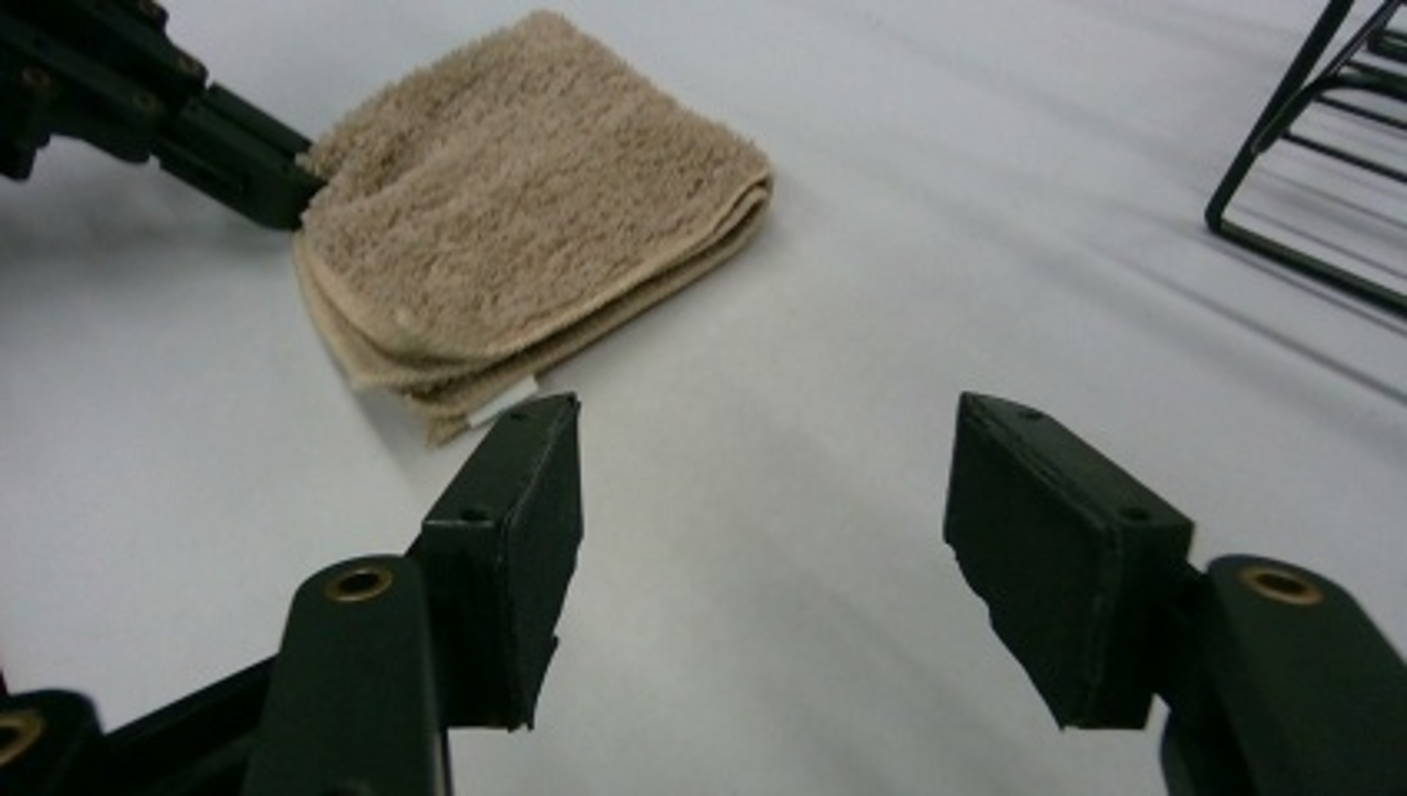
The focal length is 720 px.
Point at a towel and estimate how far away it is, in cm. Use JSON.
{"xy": [535, 197], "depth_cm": 22.0}
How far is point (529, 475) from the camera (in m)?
0.081
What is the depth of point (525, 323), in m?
0.196
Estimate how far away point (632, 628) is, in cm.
15.8
